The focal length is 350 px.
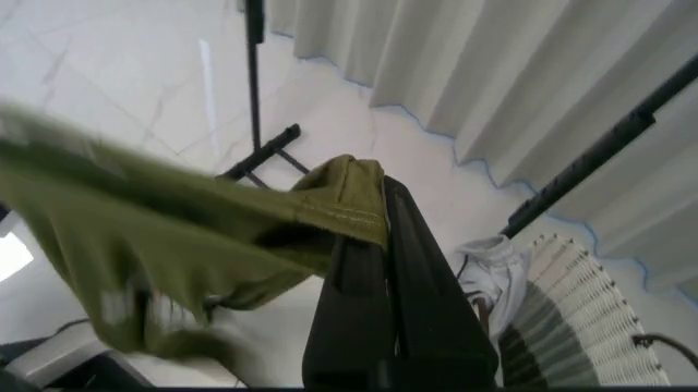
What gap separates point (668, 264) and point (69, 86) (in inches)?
83.95

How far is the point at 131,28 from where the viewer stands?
1.44 meters

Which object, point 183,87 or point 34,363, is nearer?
point 34,363

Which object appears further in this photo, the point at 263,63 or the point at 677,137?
the point at 263,63

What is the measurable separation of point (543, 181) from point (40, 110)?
5.694ft

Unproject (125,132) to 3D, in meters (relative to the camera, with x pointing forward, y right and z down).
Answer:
(1.171, -0.735, -0.215)

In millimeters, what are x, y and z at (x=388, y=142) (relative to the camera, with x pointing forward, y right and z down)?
(1368, 166, -211)

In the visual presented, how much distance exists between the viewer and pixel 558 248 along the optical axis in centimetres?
70.6

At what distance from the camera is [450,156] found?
138.4 cm

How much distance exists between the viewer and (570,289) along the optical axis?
72.2 cm

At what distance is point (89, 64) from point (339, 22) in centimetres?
95.6

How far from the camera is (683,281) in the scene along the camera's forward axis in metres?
1.11

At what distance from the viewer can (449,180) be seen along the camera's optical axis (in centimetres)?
131.9

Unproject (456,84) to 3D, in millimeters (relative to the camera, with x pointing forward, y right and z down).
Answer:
(1231, 388, -393)

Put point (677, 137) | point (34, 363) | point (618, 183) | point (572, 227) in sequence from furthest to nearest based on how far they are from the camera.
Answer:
point (572, 227) → point (618, 183) → point (677, 137) → point (34, 363)

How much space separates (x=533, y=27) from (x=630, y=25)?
0.734 feet

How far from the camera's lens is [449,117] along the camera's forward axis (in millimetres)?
1346

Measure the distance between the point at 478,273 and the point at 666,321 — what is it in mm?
1057

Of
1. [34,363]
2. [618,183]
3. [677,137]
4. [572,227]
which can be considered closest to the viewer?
[34,363]

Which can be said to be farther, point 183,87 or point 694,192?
point 183,87

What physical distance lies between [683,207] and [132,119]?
68.44 inches

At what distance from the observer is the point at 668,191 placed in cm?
102.2

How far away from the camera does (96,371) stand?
608 mm
